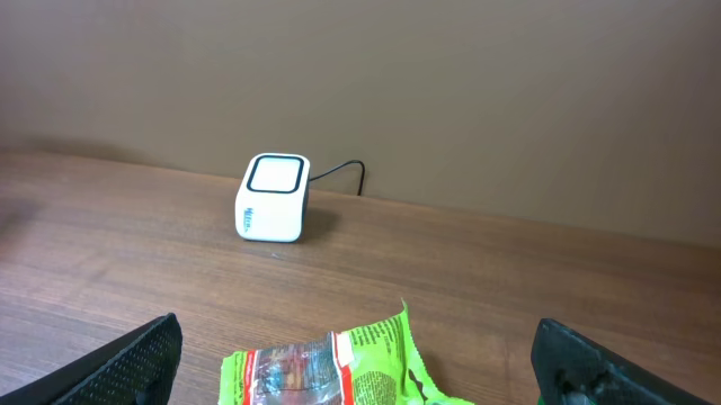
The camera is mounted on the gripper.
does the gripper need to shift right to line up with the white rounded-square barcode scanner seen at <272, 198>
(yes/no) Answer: no
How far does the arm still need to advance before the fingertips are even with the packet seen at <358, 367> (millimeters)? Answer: Roughly 119 millimeters.
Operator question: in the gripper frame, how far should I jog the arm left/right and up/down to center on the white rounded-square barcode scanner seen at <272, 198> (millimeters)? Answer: You'd move 115 millimeters to the left and 125 millimeters down.
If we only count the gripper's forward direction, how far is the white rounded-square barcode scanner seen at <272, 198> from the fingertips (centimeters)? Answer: That'd be 36.7 centimeters.
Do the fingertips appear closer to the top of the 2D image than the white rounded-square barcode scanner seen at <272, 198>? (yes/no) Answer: No.
